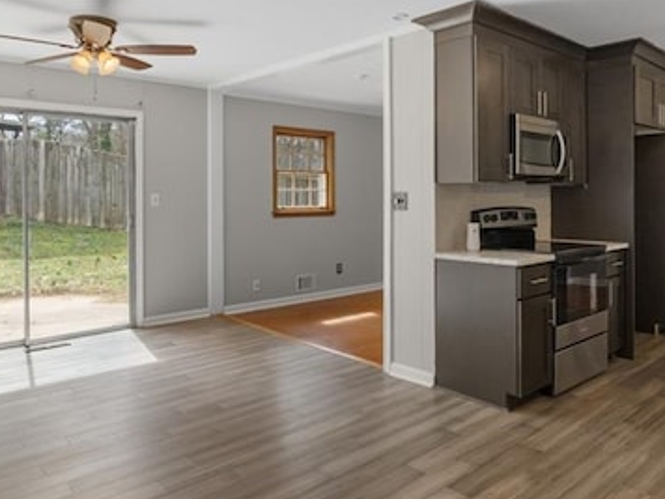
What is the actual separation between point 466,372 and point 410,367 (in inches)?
20.0

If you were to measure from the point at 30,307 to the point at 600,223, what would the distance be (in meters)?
5.10

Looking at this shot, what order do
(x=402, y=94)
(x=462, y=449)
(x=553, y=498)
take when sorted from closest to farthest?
(x=553, y=498) → (x=462, y=449) → (x=402, y=94)

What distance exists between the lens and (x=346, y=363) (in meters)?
4.50

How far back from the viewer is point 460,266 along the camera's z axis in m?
3.64

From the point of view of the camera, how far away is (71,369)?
4.54 m

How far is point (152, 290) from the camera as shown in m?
5.90

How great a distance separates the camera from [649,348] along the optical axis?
4.64m

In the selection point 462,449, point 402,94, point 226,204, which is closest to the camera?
point 462,449

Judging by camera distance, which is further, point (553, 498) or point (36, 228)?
point (36, 228)

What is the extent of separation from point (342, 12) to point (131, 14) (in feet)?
4.65

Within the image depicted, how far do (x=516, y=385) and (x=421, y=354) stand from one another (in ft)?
2.54

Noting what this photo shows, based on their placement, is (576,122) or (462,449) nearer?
(462,449)

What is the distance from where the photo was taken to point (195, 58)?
4940mm

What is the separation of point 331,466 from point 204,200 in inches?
157

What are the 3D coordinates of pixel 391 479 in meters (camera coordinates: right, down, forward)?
(0.28, 1.06, 2.67)

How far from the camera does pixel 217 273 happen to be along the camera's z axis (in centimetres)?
634

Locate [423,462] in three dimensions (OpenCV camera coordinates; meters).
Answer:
(0.45, 1.04, 2.82)

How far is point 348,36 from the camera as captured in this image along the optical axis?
420cm

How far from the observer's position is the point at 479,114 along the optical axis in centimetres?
352

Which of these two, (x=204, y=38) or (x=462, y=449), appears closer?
(x=462, y=449)

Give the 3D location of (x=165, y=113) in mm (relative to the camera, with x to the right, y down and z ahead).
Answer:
(-1728, -1435, 5831)

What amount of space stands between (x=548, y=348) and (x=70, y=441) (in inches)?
112
